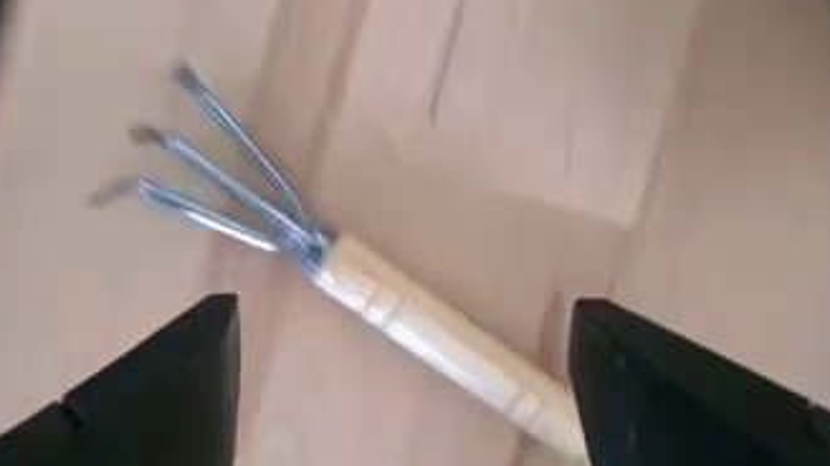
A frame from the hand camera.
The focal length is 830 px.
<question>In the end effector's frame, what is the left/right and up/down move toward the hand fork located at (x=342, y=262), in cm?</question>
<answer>1.0 cm left, then 4.3 cm down.</answer>
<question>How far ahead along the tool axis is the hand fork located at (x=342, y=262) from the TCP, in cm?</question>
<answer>Approximately 11.3 cm.</answer>
